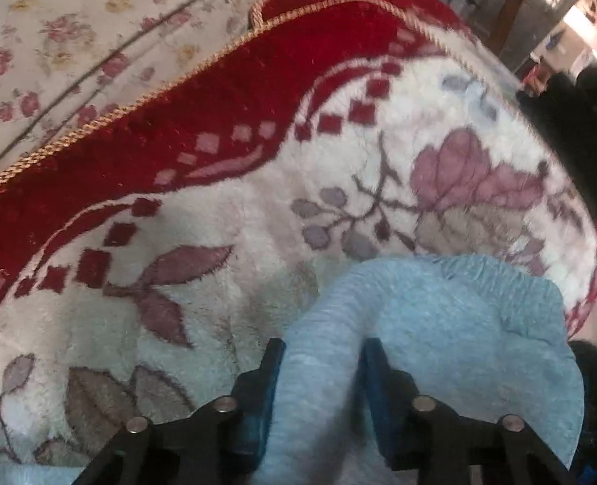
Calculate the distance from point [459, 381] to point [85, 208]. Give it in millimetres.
265 millimetres
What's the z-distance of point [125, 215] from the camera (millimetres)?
188 millimetres
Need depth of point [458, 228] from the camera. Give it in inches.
9.6 inches
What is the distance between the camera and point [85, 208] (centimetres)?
18.6 centimetres
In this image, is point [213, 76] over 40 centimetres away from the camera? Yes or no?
No
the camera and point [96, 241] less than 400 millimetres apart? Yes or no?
Yes
